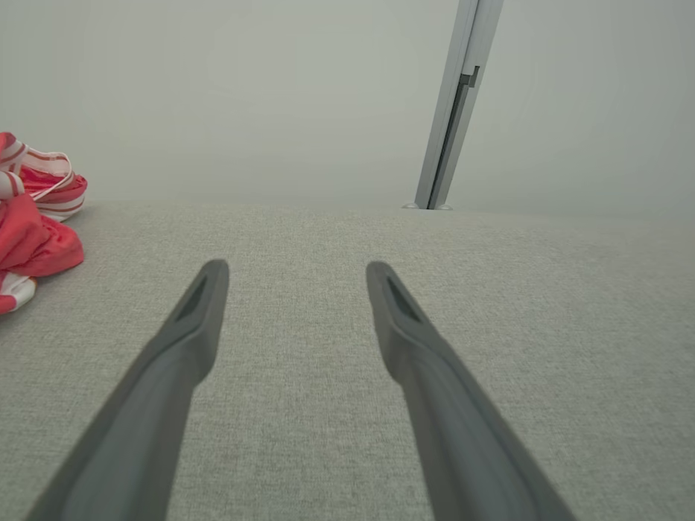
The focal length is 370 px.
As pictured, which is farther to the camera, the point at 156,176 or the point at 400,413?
the point at 156,176

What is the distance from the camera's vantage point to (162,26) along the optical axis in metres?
0.548

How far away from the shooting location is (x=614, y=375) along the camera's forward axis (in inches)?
9.63

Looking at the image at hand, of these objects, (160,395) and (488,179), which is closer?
(160,395)

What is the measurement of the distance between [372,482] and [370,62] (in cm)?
61.9

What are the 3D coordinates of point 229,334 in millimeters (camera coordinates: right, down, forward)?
(-78, 49, 236)

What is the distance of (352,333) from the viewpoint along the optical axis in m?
0.249

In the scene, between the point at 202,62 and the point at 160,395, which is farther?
the point at 202,62

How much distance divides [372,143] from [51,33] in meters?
0.584

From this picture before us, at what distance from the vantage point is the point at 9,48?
535mm

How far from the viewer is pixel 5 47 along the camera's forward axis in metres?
0.533

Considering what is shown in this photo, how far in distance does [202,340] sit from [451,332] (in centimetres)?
21.1

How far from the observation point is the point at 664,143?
72.7cm

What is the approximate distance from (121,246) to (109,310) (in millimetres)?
95

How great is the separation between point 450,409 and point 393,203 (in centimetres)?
71.4

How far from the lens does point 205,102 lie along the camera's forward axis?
62.0 cm

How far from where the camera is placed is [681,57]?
2.100 feet

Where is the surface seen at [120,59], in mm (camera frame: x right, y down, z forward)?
(-386, -345, 566)

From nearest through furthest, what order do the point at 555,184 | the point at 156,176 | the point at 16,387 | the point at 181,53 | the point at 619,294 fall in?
the point at 16,387 → the point at 619,294 → the point at 181,53 → the point at 156,176 → the point at 555,184

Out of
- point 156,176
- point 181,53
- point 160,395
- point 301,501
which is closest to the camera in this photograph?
point 160,395

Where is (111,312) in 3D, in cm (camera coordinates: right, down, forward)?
(-16.6, 3.7, 24.2)

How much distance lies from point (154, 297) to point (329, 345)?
13.5cm

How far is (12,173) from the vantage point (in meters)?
0.244
